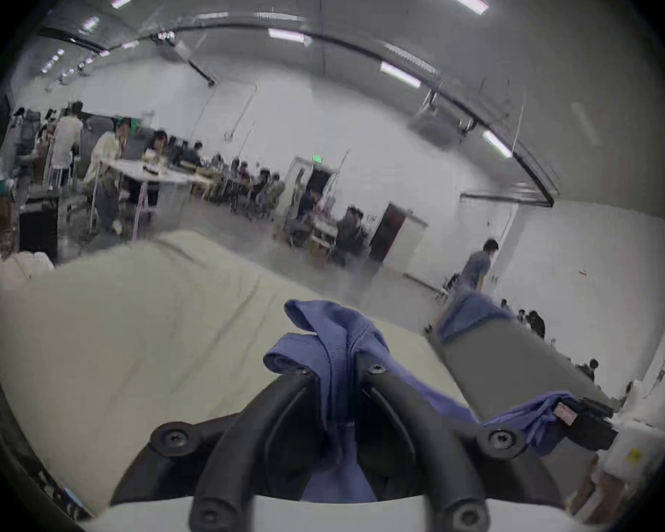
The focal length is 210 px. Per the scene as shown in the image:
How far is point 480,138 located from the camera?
15.438ft

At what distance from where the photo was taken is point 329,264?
4.312m

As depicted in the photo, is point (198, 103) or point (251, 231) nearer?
point (251, 231)

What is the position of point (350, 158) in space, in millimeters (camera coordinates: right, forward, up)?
(611, 6468, 3598)

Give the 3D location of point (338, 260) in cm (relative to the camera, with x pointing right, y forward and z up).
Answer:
(12.6, 477.8, 13.4)

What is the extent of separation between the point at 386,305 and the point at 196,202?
4489 millimetres

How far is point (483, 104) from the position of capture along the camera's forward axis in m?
3.006

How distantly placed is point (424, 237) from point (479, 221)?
8.592 ft

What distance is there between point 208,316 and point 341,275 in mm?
3387

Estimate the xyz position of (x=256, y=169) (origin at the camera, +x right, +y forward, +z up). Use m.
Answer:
(-2.654, 6.492, 3.341)

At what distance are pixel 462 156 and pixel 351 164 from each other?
4336mm

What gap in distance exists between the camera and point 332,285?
331.4cm

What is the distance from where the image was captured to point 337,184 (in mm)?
6727

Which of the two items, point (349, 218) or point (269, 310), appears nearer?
point (269, 310)

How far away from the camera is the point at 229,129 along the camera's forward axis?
19.656 ft

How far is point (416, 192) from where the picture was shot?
22.196 ft

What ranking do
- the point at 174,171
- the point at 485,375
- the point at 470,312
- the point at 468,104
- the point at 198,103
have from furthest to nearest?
the point at 198,103 > the point at 468,104 > the point at 174,171 > the point at 470,312 > the point at 485,375

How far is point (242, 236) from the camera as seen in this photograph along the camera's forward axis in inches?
132.14

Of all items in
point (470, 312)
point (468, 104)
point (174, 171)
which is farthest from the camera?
point (468, 104)

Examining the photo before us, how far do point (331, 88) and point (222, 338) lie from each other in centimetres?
822.1

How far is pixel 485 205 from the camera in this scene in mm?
6759

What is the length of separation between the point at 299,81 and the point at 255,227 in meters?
5.954

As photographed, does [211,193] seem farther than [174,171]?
Yes
